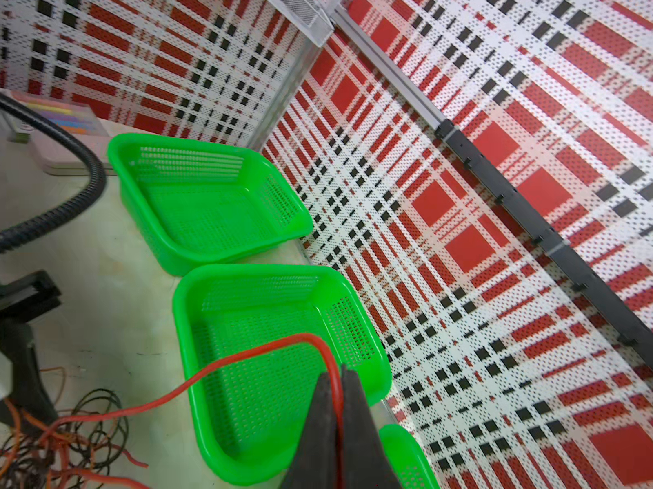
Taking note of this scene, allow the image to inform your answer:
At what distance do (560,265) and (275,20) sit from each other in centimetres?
77.9

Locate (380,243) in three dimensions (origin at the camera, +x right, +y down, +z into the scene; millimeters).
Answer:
(136, -3, 672)

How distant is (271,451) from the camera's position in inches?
13.62

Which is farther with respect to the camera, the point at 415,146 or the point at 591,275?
the point at 415,146

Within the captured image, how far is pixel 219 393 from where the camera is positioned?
1.364 feet

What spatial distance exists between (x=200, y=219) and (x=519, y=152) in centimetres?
63.4

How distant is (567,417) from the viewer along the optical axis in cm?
44.8

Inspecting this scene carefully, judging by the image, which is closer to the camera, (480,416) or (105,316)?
(105,316)

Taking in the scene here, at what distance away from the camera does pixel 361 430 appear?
0.07 meters

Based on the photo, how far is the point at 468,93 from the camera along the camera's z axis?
1.721ft

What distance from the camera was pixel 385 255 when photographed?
0.67m

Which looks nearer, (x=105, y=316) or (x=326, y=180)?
(x=105, y=316)

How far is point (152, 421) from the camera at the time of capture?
1.154 ft

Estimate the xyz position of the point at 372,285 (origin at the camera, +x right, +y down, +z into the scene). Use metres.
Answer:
(0.119, 0.095, 0.693)

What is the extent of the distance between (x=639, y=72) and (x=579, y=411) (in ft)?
1.62

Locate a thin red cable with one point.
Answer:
(237,357)

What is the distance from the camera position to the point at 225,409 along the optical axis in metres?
0.41

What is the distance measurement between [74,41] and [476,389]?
1.01 metres
